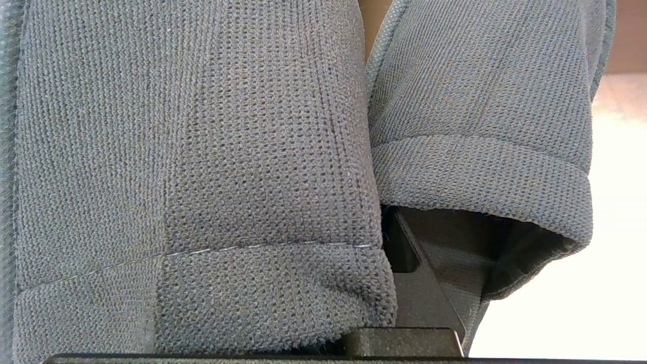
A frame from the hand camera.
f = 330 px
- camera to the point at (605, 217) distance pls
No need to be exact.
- 70 cm.
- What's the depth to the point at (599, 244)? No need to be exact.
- 68 cm.
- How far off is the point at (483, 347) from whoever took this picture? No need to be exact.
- 58 cm.
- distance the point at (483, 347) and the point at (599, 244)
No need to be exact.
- 35 cm.
